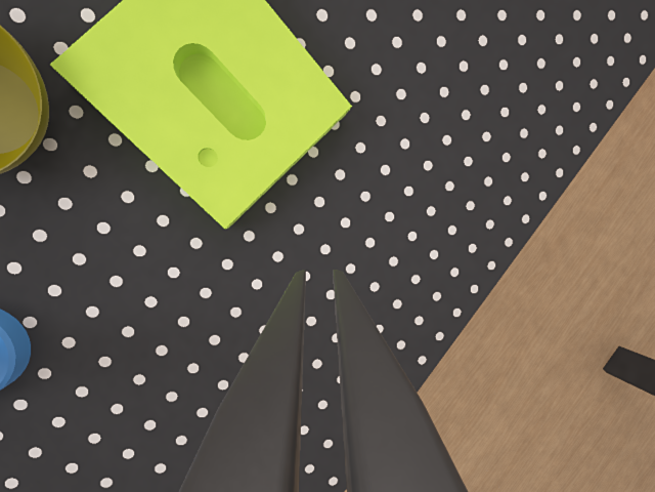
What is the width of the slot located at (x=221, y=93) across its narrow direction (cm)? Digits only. 3.9
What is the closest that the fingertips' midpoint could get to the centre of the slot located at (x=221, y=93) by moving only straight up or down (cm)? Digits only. 14.9
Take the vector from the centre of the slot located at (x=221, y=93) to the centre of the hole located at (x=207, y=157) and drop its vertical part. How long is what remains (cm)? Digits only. 5.9
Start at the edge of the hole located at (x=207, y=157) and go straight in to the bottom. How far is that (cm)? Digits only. 0.4
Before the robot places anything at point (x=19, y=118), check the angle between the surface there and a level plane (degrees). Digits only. 0
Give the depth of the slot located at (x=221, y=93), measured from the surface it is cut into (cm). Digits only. 1.7
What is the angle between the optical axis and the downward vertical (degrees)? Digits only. 13
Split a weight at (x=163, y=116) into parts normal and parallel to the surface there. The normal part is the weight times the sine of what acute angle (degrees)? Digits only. 90
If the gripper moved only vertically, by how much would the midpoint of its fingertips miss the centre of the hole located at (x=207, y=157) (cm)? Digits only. 10.9
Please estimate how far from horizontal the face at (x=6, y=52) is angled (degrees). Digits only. 45
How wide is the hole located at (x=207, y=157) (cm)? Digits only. 1.7
